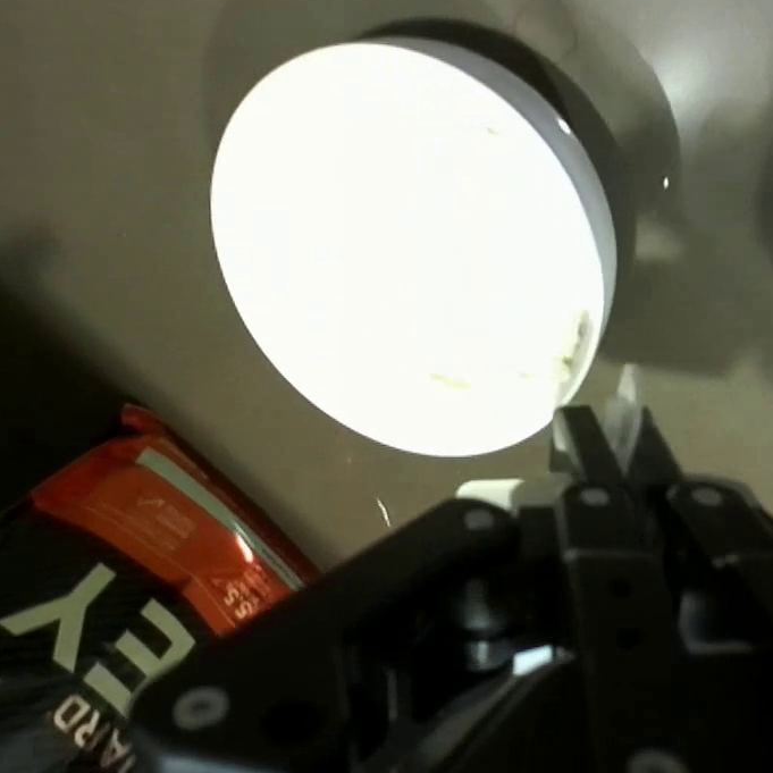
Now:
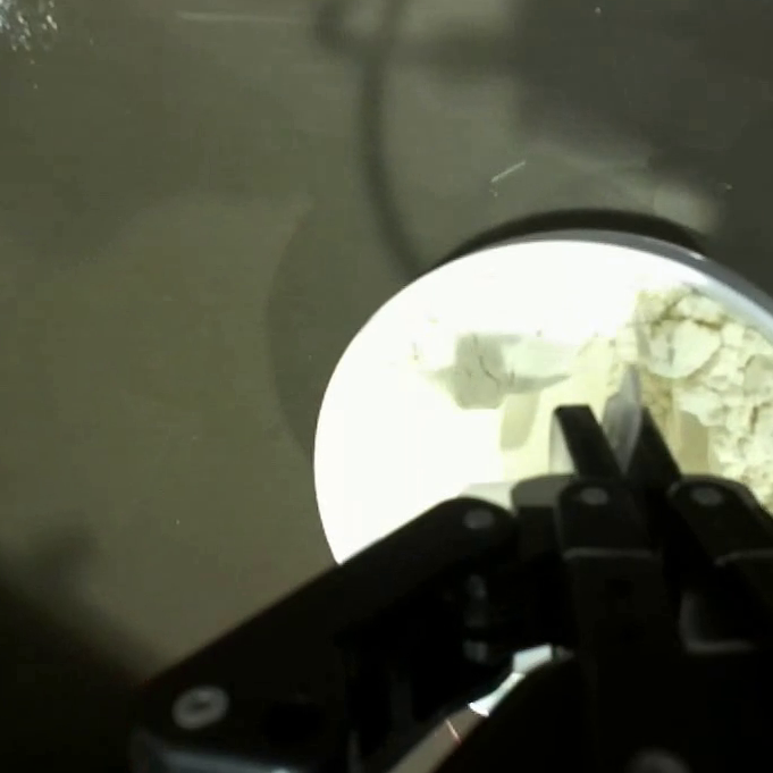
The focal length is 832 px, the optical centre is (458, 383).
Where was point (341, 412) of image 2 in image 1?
[231, 161]
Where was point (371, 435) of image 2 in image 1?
[254, 184]
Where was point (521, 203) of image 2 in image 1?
[415, 7]
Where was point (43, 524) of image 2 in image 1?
[15, 221]
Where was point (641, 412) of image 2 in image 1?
on the gripper
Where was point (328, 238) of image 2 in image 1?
[258, 9]
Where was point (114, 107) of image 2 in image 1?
out of view
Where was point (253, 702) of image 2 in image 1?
on the gripper
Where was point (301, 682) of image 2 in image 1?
on the gripper
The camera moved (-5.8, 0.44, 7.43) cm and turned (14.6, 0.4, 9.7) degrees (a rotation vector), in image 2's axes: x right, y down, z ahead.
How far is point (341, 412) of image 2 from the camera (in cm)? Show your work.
Match in image 1: (231, 161)
Lens distortion: small
Without the rotation = (231, 161) rotated by (-14.6, -0.4, -9.7) degrees = (216, 417)
Parallax in x = 216 - 341 = -125 px
Pixels from centre = 216 - 458 = -242 px
Depth = (focal length × move right - pixels from centre × move ahead) / parallax = (832 × (-5.8) - (-242) × 7.43) / (-125) = (-4825.6 - (-1798.06)) / (-125) = -3027.54 / (-125) = 24.2 cm
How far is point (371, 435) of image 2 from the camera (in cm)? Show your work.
Match in image 1: (254, 184)
Lens distortion: small
Without the rotation = (254, 184) rotated by (-14.6, -0.4, -9.7) degrees = (240, 435)
Parallax in x = 240 - 371 = -131 px
Pixels from centre = 240 - 458 = -218 px
Depth = (focal length × move right - pixels from centre × move ahead) / parallax = (832 × (-5.8) - (-218) × 7.43) / (-131) = (-4825.6 - (-1619.74)) / (-131) = -3205.86 / (-131) = 24.5 cm
